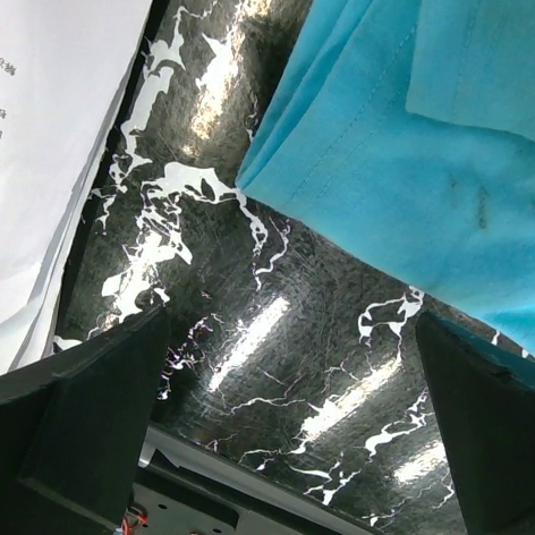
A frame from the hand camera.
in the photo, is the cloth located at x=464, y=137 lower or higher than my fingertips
Higher

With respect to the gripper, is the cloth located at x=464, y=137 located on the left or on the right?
Right

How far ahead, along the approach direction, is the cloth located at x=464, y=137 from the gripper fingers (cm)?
2.6 centimeters

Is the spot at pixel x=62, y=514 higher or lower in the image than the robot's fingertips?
Lower

